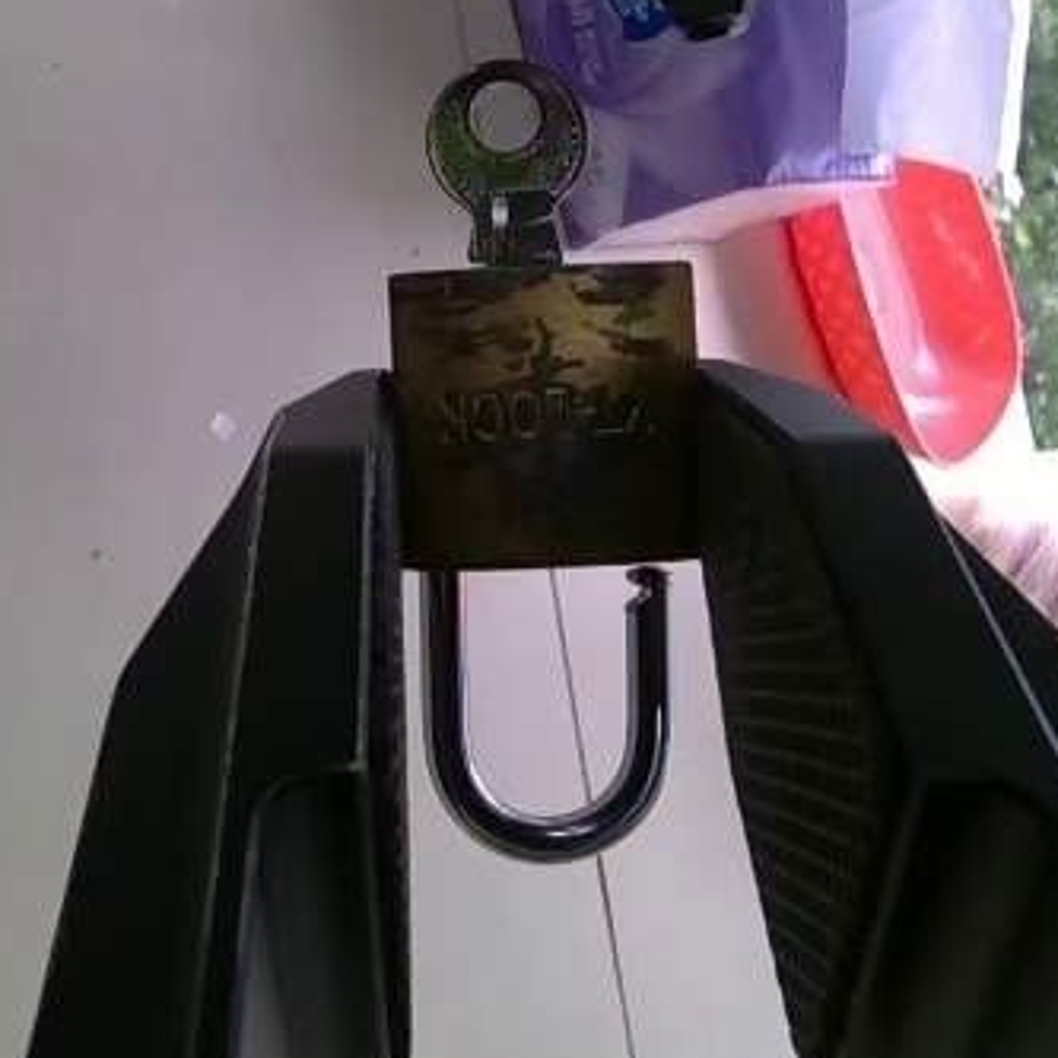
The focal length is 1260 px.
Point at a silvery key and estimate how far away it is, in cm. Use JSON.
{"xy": [503, 166], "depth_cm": 10.7}
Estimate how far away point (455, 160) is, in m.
0.11
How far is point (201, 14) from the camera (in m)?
0.30
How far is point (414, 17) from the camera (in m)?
0.36
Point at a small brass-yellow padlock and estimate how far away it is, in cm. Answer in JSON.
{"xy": [541, 408], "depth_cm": 9.6}
